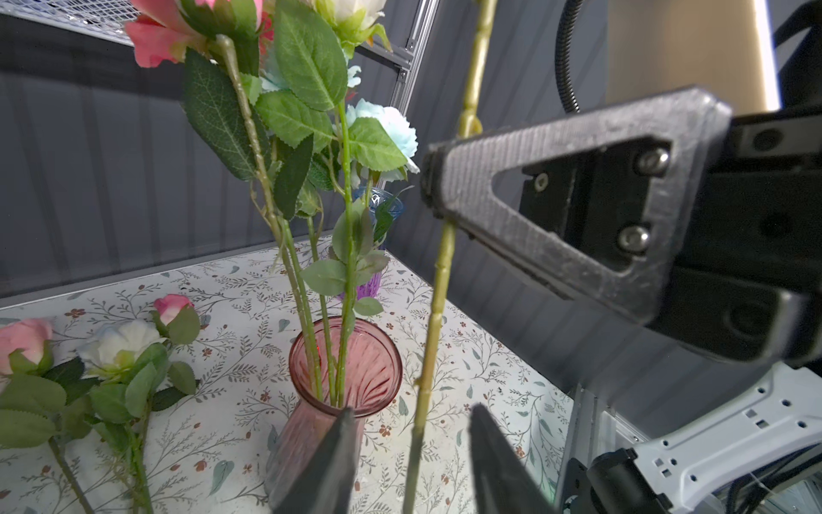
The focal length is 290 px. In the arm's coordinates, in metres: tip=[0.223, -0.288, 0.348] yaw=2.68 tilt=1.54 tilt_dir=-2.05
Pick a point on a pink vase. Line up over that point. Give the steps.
Pink vase: pixel (372, 363)
Where the gripper would land: (409, 424)
Offset right in the image: about 0.011 m, ignoring height (the point only appears left of the landing spot because of the viewpoint)
Offset up in the image: about 0.145 m
Image right, in the arm's axes = (cos(yaw), sin(yaw)) = (cos(2.68), sin(2.68)) = (-0.895, 0.445)
Image up, in the arm's axes = (-sin(yaw), cos(yaw)) = (-0.445, -0.895)
Move = offset right * image right + offset up * image up = 0.011 * (-0.895, 0.445) + 0.145 * (-0.445, -0.895) = (-0.074, -0.125) m
New position = tip + move = (0.223, -0.288) + (-0.074, -0.125) = (0.149, -0.413) m
Length of the move = sqrt((-0.074)^2 + (-0.125)^2) = 0.145 m
Lined up before moving (within 0.02 m)? 0.145 >= 0.02, so no
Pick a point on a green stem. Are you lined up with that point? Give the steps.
Green stem: pixel (332, 395)
Where the gripper would land: (409, 424)
Offset right in the image: about -0.019 m
Offset up in the image: about 0.125 m
Image right, in the arm's axes = (cos(yaw), sin(yaw)) = (cos(2.68), sin(2.68)) = (-0.895, 0.445)
Image up, in the arm's axes = (-sin(yaw), cos(yaw)) = (-0.445, -0.895)
Move = offset right * image right + offset up * image up = -0.019 * (-0.895, 0.445) + 0.125 * (-0.445, -0.895) = (-0.039, -0.120) m
New position = tip + move = (0.223, -0.288) + (-0.039, -0.120) = (0.184, -0.408) m
Length of the move = sqrt((-0.039)^2 + (-0.120)^2) = 0.126 m
Lined up (within 0.02 m)? 0.126 >= 0.02, so no
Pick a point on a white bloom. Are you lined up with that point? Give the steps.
White bloom: pixel (109, 354)
Where the gripper would land: (409, 424)
Offset right in the image: about -0.278 m
Offset up in the image: about 0.193 m
Image right, in the arm's axes = (cos(yaw), sin(yaw)) = (cos(2.68), sin(2.68)) = (-0.895, 0.445)
Image up, in the arm's axes = (-sin(yaw), cos(yaw)) = (-0.445, -0.895)
Move = offset right * image right + offset up * image up = -0.278 * (-0.895, 0.445) + 0.193 * (-0.445, -0.895) = (0.163, -0.296) m
New position = tip + move = (0.223, -0.288) + (0.163, -0.296) = (0.386, -0.584) m
Length of the move = sqrt(0.163^2 + (-0.296)^2) = 0.338 m
Lined up (within 0.02 m)? 0.338 >= 0.02, so no
